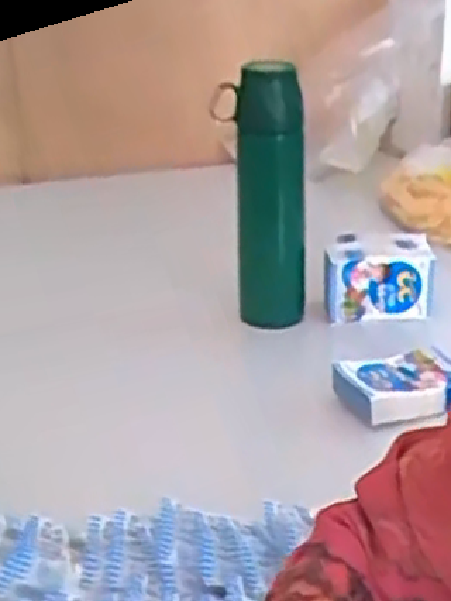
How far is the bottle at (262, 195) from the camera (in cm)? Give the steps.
Endpoints: (256, 60), (259, 328)
Actual span ≈ 28.2 cm
Span in the image = √((259 − 256)² + (328 − 60)²) = 268 px
Focal length ≈ 950 px
Depth = focal length × actual span ÷ span in the image = 950 × 28.2 ÷ 268 = 100.0 cm
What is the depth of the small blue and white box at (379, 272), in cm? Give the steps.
Endpoints: (324, 278), (433, 278)
Actual span ≈ 11.9 cm
Span in the image = 433 − 324 = 109 px
Depth = focal length × actual span ÷ span in the image = 950 × 11.9 ÷ 109 = 103.7 cm
